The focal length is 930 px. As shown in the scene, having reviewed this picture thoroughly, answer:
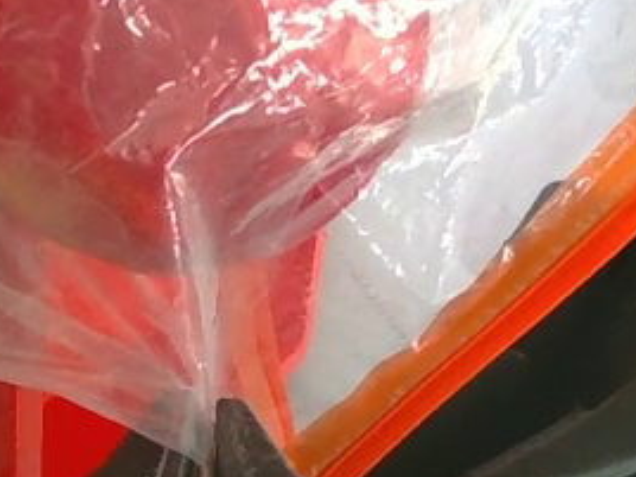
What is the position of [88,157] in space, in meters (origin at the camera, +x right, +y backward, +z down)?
(-0.028, -0.112, -0.010)

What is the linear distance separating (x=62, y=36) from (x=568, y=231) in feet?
0.310

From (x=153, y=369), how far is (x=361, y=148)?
0.139ft

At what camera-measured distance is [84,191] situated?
0.115 meters

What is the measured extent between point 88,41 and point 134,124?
0.036ft

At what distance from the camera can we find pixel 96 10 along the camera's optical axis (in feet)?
0.357

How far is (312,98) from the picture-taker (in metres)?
0.122

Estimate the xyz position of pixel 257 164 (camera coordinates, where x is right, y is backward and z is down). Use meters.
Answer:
(-0.008, -0.123, -0.009)

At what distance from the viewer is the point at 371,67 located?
12.8cm

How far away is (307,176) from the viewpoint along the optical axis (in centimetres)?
12.9

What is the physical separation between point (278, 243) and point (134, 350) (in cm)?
2.6

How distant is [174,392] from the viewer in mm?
128

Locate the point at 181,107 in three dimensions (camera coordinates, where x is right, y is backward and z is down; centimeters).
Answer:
(-1.7, -11.3, -1.6)

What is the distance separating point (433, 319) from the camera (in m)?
0.162

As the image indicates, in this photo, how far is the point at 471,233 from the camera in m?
0.166

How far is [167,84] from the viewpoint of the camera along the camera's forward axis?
112 mm
